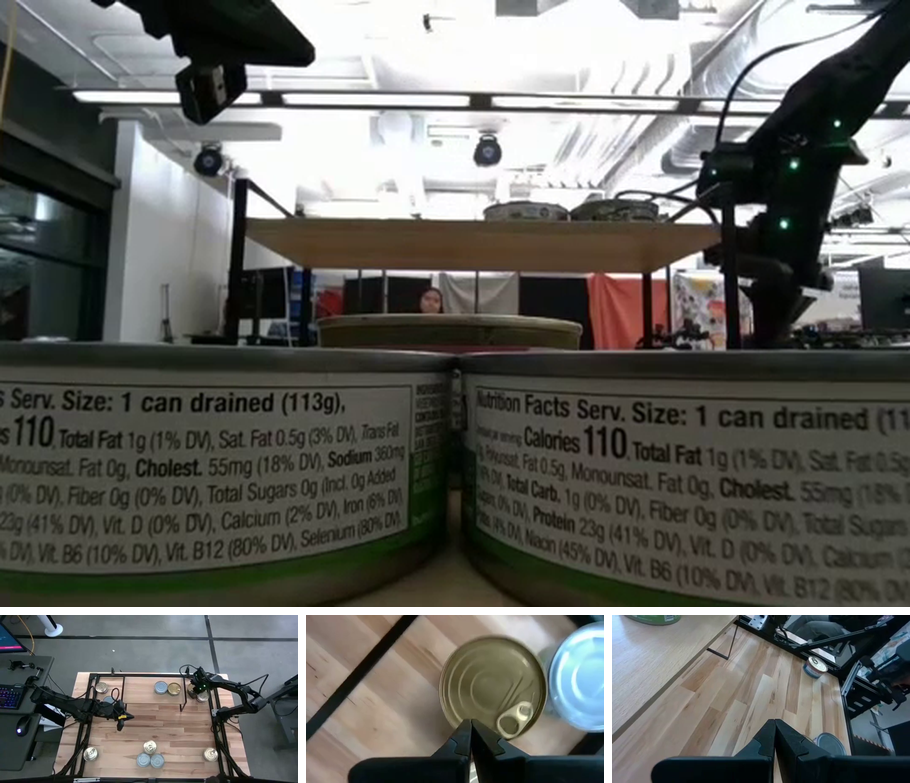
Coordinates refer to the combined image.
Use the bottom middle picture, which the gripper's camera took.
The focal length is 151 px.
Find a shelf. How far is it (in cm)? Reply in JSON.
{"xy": [362, 676], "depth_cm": 14.6}
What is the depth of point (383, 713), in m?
0.150
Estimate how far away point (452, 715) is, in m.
0.122
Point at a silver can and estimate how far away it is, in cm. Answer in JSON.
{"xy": [580, 680], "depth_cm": 12.3}
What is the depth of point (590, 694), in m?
0.125
